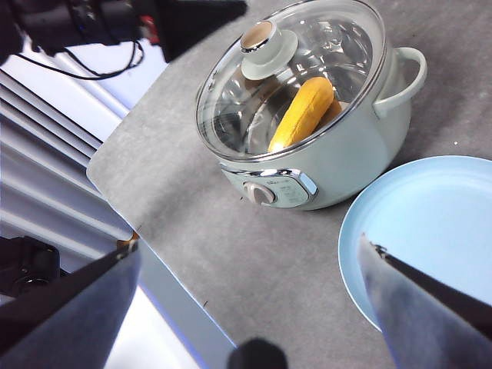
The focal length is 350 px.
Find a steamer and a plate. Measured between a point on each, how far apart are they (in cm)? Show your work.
Steamer: at (338, 161), depth ≈ 36.1 cm
Plate: at (430, 223), depth ≈ 36.2 cm
Offset in the image plane ≈ 11.5 cm
Depth offset = 36.2 - 36.1 = 0.1 cm
Distance = √(offset in the image plane² + depth offset²) = √(11.5² + 0.1²) = 11.5 cm
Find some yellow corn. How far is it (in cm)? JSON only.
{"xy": [301, 114], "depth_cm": 42.6}
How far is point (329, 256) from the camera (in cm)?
40.8
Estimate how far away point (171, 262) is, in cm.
52.7
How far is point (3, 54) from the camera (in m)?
0.32
